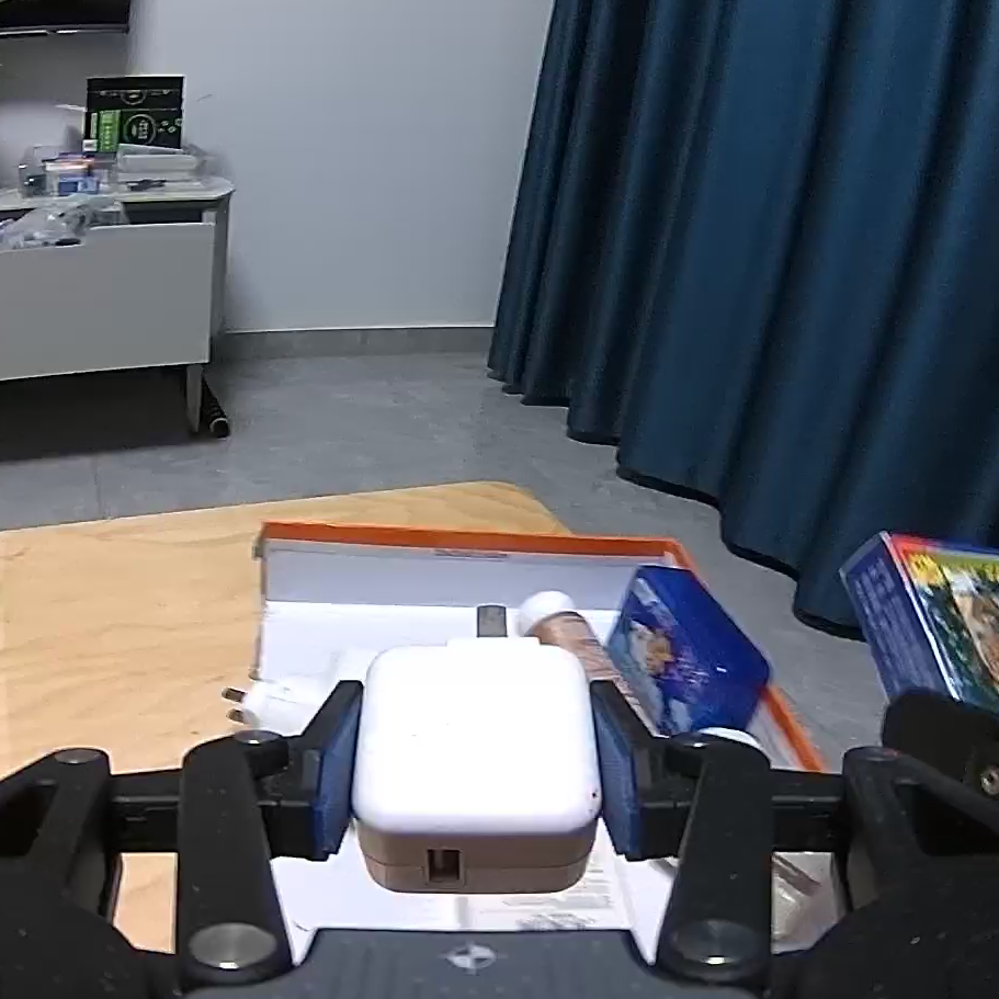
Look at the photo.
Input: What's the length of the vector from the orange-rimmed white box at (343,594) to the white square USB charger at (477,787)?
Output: 32.6 cm.
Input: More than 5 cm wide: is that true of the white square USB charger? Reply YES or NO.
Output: NO.
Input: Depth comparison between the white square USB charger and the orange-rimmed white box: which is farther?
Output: The orange-rimmed white box.
